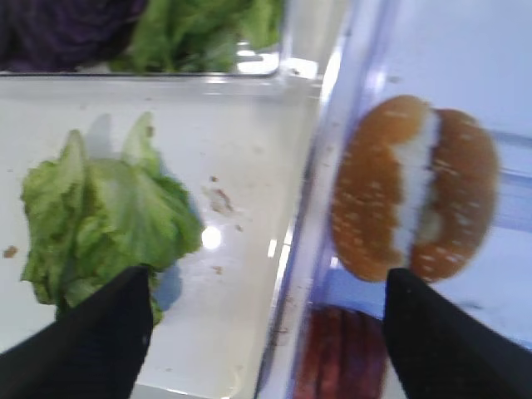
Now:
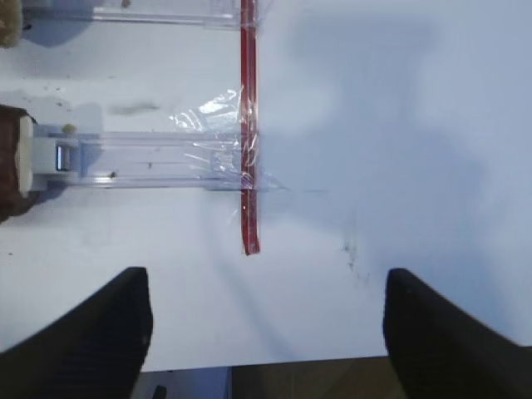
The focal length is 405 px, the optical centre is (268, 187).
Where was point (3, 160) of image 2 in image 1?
out of view
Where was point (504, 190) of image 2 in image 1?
out of view
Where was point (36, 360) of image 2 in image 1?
on the gripper
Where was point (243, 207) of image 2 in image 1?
out of view
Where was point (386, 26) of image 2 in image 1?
out of view
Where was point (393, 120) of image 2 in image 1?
out of view
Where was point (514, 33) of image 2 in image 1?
out of view
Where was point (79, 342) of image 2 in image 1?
on the gripper
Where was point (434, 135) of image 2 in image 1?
out of view
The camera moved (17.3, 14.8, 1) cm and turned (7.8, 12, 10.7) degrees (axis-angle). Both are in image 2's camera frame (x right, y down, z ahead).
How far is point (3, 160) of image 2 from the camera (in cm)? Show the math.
Same point in image 1: out of view, so can't triangulate
Depth ≈ 20.4 cm
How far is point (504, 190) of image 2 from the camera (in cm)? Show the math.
Same point in image 1: out of view, so can't triangulate
Depth ≈ 30.1 cm
